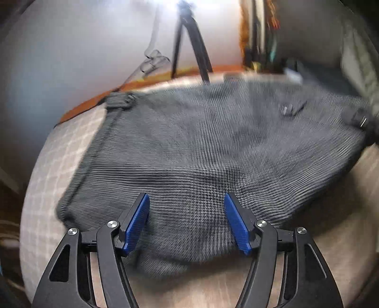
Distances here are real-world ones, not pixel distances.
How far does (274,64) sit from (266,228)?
42.3cm

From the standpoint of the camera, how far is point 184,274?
0.268 ft

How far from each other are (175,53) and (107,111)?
0.209 m

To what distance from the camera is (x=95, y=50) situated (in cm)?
23.6

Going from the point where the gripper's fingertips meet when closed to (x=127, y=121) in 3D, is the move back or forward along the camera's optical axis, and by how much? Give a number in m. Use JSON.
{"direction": "forward", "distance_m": 0.047}

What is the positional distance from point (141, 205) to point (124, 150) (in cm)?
7.6

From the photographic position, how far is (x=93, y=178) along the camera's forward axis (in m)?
0.128

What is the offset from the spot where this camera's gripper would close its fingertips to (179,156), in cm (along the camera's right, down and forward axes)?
(-0.6, -3.6, 0.1)

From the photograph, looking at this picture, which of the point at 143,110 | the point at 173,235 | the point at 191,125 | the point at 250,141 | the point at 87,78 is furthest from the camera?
the point at 87,78

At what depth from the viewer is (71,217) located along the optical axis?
0.328 ft

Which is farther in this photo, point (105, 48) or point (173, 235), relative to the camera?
point (105, 48)

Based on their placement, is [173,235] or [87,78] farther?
[87,78]

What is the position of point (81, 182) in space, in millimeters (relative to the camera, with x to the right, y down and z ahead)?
(-114, 27, 126)

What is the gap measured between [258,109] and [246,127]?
0.139 feet

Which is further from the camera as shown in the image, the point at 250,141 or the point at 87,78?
the point at 87,78

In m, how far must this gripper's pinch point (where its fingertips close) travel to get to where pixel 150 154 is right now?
0.051

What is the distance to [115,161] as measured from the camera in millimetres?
137

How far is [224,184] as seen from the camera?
11.1cm

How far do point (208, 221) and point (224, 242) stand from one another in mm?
20

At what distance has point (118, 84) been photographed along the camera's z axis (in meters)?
0.333

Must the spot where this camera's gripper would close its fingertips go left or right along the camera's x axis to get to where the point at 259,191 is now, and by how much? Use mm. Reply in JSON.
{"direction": "right", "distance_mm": 59}

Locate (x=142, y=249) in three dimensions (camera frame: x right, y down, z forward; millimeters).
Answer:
(-32, 67, 88)

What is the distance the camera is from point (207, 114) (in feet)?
0.527

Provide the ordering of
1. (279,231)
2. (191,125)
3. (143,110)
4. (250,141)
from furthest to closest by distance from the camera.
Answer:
(143,110), (191,125), (250,141), (279,231)

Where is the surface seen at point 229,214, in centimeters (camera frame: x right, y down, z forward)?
(3.0, 3.9, 9.0)

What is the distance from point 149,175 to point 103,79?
36.2cm

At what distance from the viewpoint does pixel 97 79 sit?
1.009ft
